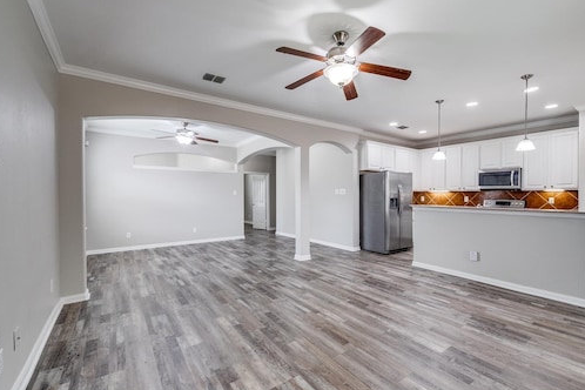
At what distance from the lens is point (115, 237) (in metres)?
6.65

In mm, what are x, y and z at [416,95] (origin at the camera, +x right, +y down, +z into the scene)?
(1964, -1548, 4049)

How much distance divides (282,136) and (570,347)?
4.70 meters

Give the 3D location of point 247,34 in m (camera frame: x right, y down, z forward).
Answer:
(-0.40, -1.54, 2.71)

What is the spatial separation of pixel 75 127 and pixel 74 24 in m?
1.33

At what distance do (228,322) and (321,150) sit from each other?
16.9ft

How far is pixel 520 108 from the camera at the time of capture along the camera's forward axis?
14.5ft

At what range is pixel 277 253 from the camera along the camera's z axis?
613 centimetres

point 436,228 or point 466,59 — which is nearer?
point 466,59

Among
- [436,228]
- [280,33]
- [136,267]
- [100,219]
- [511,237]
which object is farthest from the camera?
[100,219]

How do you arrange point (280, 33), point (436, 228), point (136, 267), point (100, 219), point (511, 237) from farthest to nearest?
point (100, 219) > point (136, 267) > point (436, 228) > point (511, 237) > point (280, 33)

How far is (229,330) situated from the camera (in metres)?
2.70

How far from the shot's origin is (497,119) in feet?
16.6

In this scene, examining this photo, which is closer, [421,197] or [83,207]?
[83,207]

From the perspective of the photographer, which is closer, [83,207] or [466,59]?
[466,59]

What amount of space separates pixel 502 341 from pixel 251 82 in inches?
160

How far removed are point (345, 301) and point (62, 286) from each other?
11.2ft

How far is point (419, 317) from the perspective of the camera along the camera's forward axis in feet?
8.92

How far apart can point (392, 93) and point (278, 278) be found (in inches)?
132

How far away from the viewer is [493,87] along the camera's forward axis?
3605 mm

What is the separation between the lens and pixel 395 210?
5.83 m

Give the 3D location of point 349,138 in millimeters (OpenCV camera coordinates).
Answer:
(1343, -1286, 6036)

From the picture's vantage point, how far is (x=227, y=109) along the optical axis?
182 inches
